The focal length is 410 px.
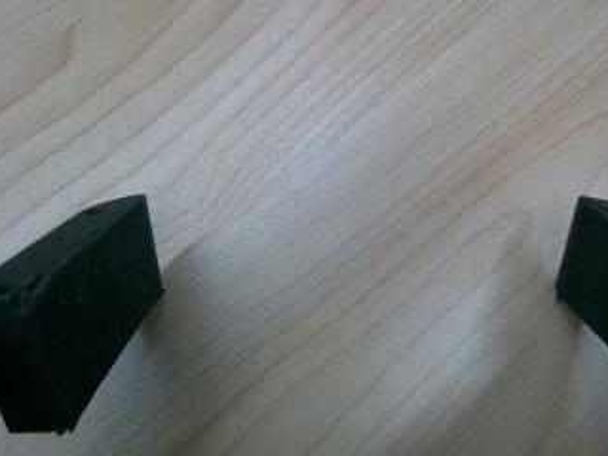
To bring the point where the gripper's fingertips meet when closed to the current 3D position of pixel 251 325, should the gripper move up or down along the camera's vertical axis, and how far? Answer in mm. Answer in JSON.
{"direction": "down", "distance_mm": 26}

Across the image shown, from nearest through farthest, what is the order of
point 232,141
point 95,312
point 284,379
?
point 95,312 → point 284,379 → point 232,141

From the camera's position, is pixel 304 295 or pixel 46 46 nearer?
pixel 304 295

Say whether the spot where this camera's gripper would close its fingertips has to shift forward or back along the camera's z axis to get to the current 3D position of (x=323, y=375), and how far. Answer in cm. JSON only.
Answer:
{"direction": "back", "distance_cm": 1.9}

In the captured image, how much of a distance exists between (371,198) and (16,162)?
9.2 centimetres

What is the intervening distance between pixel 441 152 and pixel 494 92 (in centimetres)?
2.7

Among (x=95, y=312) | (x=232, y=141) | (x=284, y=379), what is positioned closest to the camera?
(x=95, y=312)

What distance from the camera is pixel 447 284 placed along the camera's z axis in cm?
9.4

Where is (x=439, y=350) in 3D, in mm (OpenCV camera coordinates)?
(30, 27, 88)

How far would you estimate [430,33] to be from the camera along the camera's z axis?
0.401ft

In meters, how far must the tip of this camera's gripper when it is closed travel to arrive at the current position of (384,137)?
0.022

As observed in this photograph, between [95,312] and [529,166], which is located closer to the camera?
[95,312]

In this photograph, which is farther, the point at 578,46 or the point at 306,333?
the point at 578,46

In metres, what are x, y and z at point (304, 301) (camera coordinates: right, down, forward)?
(0.000, 0.017, 0.094)

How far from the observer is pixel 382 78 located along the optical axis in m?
0.117

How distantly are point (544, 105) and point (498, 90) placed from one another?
13mm

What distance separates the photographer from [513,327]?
0.089 m

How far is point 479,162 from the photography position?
0.105 meters

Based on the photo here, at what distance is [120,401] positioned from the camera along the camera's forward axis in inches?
3.48

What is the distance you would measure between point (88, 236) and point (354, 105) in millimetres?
76

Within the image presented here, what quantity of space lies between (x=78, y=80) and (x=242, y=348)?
9.0cm

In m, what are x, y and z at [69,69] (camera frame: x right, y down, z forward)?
(-0.067, -0.046, 0.123)

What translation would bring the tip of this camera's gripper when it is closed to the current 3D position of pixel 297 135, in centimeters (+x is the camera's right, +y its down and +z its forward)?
(-1.4, -2.0, 0.4)

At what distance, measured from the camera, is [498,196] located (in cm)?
10.1

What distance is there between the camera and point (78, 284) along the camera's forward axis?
0.060 metres

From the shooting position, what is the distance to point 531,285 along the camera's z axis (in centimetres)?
9.2
